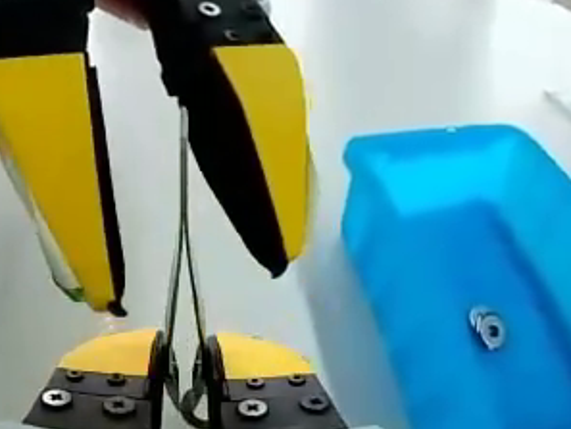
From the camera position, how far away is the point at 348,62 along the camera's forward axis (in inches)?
14.82

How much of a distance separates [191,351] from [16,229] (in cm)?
12.2

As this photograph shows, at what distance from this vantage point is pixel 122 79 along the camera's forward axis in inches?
12.70

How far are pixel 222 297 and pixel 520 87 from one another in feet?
1.27

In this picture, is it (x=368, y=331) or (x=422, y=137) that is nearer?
(x=368, y=331)

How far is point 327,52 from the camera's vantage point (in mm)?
389

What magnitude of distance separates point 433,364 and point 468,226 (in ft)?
0.38

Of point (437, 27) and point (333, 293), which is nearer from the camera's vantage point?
point (333, 293)

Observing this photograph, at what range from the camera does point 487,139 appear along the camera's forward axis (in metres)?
0.21

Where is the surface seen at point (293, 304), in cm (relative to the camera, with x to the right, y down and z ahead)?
(0.5, 4.1, 18.2)

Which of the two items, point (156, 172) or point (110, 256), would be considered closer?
point (110, 256)

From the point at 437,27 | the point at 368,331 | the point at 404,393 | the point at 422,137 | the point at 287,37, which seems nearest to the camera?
the point at 404,393

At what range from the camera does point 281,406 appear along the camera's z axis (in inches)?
3.17

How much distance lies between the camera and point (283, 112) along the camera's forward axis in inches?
3.31

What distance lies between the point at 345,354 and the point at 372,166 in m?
0.08

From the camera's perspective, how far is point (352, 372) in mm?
160

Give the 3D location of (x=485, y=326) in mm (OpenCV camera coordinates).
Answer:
(96, 54, 171)

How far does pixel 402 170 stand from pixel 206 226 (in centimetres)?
10.5

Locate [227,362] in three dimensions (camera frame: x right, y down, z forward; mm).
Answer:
(-13, 38, 98)

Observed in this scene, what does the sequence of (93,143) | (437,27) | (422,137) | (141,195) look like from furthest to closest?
(437,27)
(141,195)
(422,137)
(93,143)

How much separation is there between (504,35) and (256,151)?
60.5 centimetres

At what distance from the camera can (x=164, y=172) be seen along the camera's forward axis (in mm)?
237

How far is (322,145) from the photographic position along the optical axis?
0.889ft
